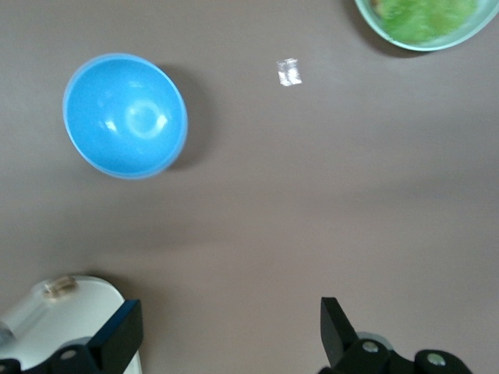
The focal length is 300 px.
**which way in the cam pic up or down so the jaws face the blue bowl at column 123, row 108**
up

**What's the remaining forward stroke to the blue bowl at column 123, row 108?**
22.3 centimetres

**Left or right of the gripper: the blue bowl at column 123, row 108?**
left

